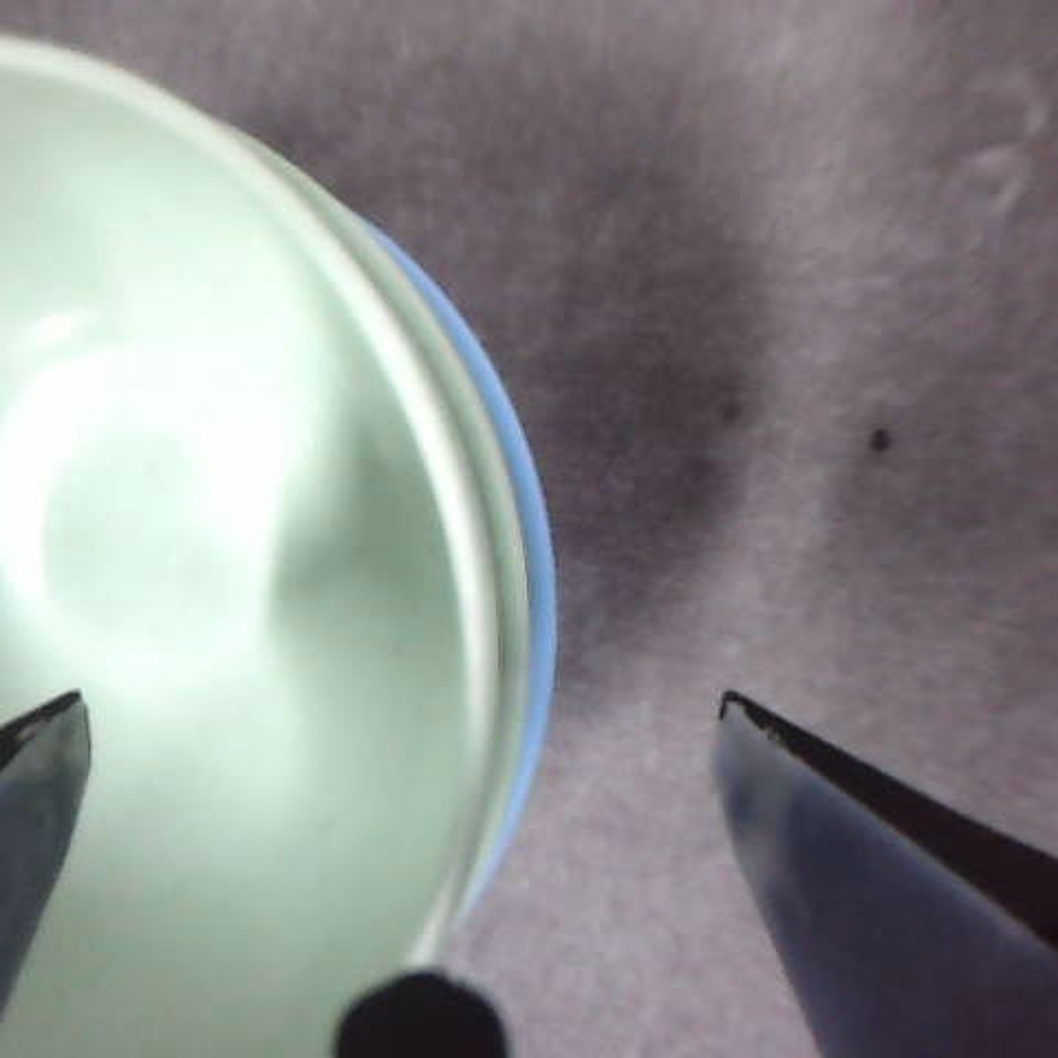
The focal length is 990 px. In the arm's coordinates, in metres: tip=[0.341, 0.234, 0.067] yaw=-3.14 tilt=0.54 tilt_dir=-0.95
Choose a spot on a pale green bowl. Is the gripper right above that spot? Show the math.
Pale green bowl: pixel (71, 402)
Spot straight below the gripper: (444, 702)
Gap right in the image ≈ -0.075 m
Gap up in the image ≈ 0.050 m
Image right, in the arm's axes = (cos(yaw), sin(yaw)) = (cos(-3.14), sin(-3.14)) = (-1.000, -0.002)
Image up, in the arm's axes = (-sin(yaw), cos(yaw)) = (0.002, -1.000)
Move = gap right × image right + gap up × image up = -0.075 × (-1.000, -0.002) + 0.050 × (0.002, -1.000) = (0.075, -0.050) m
New position = tip + move = (0.341, 0.234) + (0.075, -0.050) = (0.416, 0.184) m
Length of the move = √(0.075² + (-0.050)²) = 0.090 m
Lined up (within 0.02 m)? 0.090 ≥ 0.02, so no
